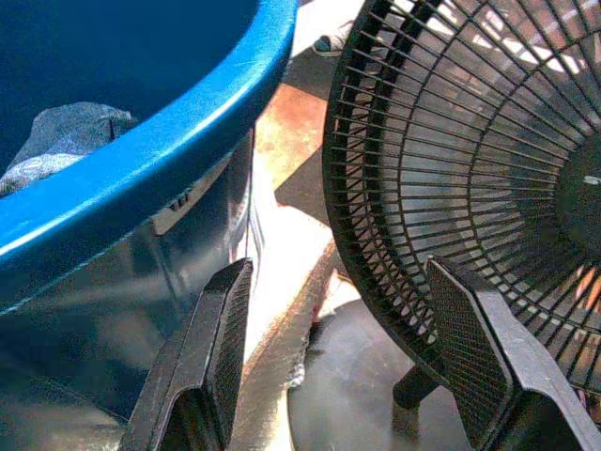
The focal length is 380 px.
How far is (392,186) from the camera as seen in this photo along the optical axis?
0.26 meters

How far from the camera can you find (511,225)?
232 mm

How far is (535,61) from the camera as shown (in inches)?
7.33

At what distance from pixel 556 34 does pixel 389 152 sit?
0.11 meters

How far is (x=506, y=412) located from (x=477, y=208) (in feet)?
0.64

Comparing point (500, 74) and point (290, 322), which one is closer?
point (500, 74)

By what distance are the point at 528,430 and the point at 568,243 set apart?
186mm

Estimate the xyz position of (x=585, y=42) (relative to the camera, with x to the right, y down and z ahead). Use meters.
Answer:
(0.128, -0.080, 0.168)

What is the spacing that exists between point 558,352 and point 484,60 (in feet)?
0.53

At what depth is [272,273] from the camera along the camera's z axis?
439 mm

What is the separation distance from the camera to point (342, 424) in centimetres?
53.7

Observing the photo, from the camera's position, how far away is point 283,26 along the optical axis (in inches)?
4.42

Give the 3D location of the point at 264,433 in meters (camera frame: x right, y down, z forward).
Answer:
(-0.045, 0.285, 0.510)

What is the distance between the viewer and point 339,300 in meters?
0.69

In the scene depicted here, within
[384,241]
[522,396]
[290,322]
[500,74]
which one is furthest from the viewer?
[290,322]

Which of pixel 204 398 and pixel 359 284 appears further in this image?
pixel 359 284

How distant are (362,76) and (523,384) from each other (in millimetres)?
210

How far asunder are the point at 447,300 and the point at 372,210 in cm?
18.4

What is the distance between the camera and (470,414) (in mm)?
82

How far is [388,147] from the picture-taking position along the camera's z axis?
25.5 centimetres

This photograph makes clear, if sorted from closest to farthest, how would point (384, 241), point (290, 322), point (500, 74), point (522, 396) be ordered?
1. point (522, 396)
2. point (500, 74)
3. point (384, 241)
4. point (290, 322)

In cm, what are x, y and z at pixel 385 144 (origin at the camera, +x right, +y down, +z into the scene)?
(5.8, -5.2, 25.4)

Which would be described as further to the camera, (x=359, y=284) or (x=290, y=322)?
(x=290, y=322)
